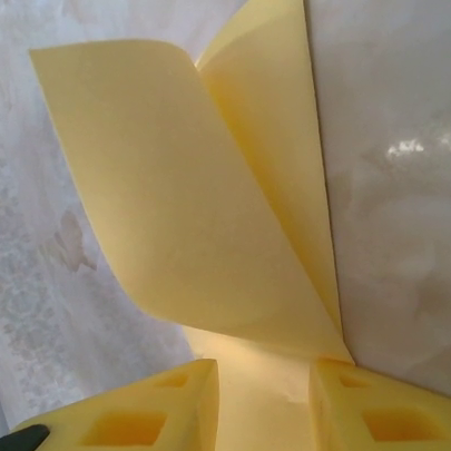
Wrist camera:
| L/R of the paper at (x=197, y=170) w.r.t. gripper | left |
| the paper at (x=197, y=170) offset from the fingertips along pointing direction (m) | 0.007 |
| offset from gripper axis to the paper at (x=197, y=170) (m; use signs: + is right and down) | [-0.013, -0.045] |
